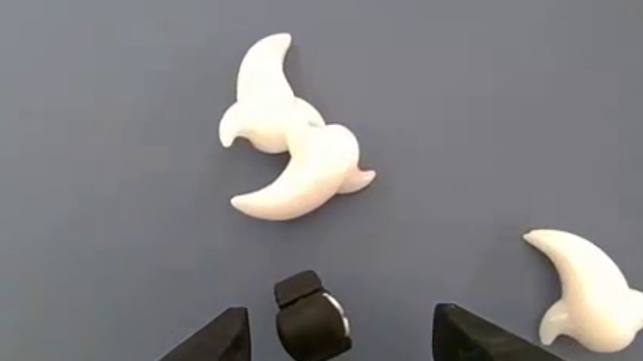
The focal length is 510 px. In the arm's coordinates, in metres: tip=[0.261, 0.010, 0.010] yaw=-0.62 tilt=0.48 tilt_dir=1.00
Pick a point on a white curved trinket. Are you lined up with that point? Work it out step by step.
White curved trinket: pixel (600, 313)
Going straight down, the gripper lands at: (339, 338)
Gap right in the image ~ 0.061 m
Gap up in the image ~ 0.006 m
Image right, in the arm's axes = (cos(yaw), sin(yaw)) = (cos(-0.62), sin(-0.62)) = (0.814, -0.581)
Image up, in the arm's axes = (-sin(yaw), cos(yaw)) = (0.581, 0.814)
Move = gap right * image right + gap up * image up = 0.061 * (0.814, -0.581) + 0.006 * (0.581, 0.814) = (0.053, -0.031) m
New position = tip + move = (0.261, 0.010) + (0.053, -0.031) = (0.314, -0.021) m
Length of the move = sqrt(0.053**2 + (-0.031)**2) = 0.061 m
Lined up (within 0.02 m)? 0.061 >= 0.02, so no
